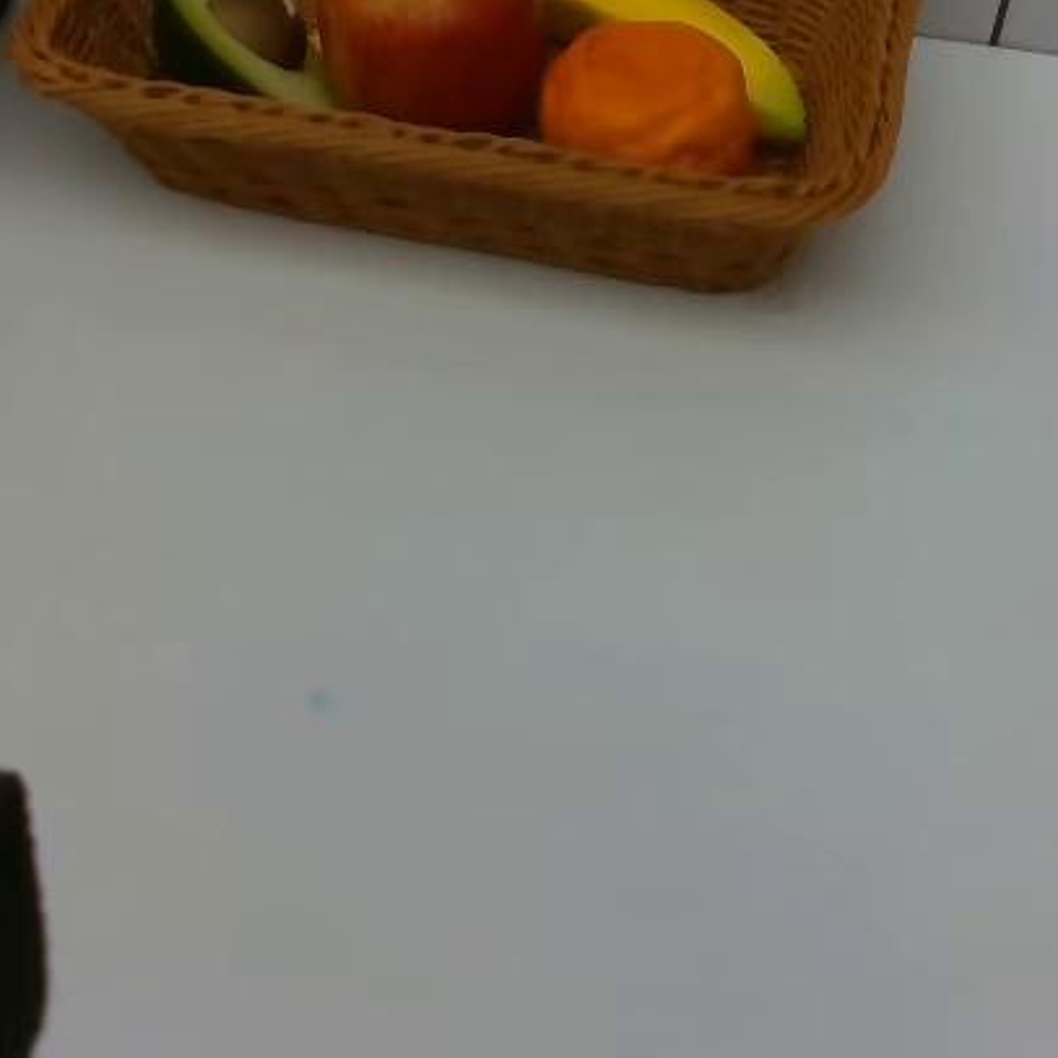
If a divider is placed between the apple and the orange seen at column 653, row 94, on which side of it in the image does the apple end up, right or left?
left

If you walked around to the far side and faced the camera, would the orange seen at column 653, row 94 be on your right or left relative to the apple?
left

